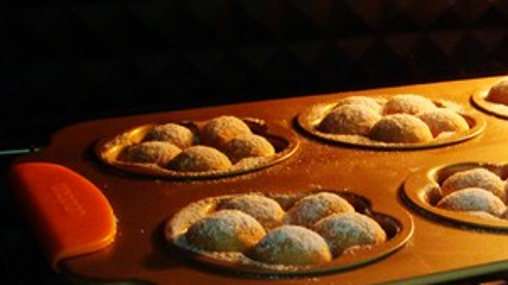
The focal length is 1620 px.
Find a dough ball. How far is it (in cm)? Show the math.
Position in the image: (292, 247)
Endpoints: (250, 250), (329, 248)
Span in pixels = √((329 − 250)² + (250 − 248)²) = 79 px
Real span ≈ 2.8 cm
Distance from the camera = focal length × real span ÷ span in pixels = 1620 × 2.8 ÷ 79 = 57.4 cm
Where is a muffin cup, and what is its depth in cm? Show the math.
Position in the image: (260, 268)
Endpoints: (166, 240), (410, 235)
Span in pixels = √((410 − 166)² + (240 − 235)²) = 244 px
Real span ≈ 8.7 cm
Distance from the camera = focal length × real span ÷ span in pixels = 1620 × 8.7 ÷ 244 = 57.8 cm
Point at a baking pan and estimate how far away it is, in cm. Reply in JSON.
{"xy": [431, 247], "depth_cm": 58.0}
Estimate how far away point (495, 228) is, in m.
0.592
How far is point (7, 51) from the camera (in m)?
0.687
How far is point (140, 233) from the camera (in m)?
0.583
